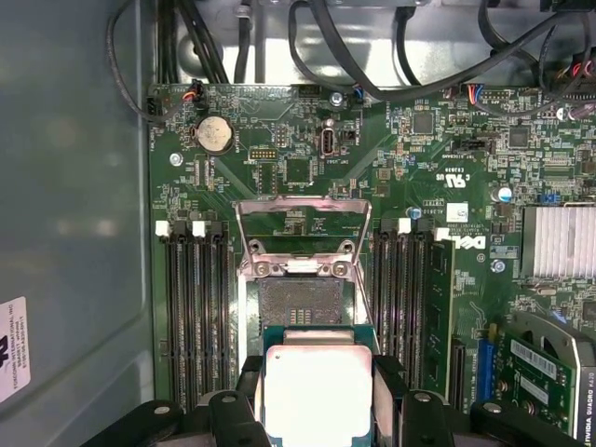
Tell me the distance between the cpu seen at (318, 391) and the green memory stick seen at (441, 316). Tell me briefly.
I'd say 9.7cm.
If I'm looking through this camera, how far away is the green memory stick seen at (441, 316)? Tell me briefly.
I'd say 20.5cm.
Tell me how far into the scene the cpu seen at (318, 391) sits, measured from the camera. Tell me briefly.
I'd say 14.3cm.
